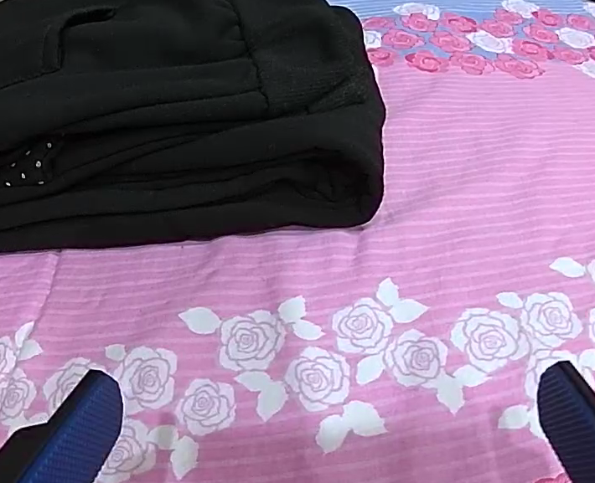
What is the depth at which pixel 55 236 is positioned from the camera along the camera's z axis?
0.705ft

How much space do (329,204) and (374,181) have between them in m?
0.022

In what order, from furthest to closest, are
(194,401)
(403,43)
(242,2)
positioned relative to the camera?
1. (403,43)
2. (242,2)
3. (194,401)

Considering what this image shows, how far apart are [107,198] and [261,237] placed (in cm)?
7.0

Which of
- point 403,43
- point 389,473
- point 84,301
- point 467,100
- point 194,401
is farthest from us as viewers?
point 403,43

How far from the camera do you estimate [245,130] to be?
0.202 meters

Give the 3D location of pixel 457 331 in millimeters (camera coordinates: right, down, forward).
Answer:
(57, 33, 177)

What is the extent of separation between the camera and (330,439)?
152 mm

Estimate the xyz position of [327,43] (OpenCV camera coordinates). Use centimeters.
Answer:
(1.3, -8.9, 22.0)

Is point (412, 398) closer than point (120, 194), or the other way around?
point (412, 398)

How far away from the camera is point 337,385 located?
0.545ft

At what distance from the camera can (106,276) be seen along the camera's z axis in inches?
8.20

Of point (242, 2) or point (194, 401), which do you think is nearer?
point (194, 401)

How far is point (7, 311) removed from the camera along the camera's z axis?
0.195 m

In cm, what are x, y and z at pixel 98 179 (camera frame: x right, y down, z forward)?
(-8.8, -2.7, 21.6)

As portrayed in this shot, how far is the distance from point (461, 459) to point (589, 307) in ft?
0.273

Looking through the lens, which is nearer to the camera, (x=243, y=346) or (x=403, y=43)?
(x=243, y=346)

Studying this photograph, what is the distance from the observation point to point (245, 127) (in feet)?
0.663

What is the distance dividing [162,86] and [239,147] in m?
0.042

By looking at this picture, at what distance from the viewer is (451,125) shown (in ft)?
0.910

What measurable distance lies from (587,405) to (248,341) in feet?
0.390

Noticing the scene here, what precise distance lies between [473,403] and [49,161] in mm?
192

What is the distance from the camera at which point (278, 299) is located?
0.194 meters
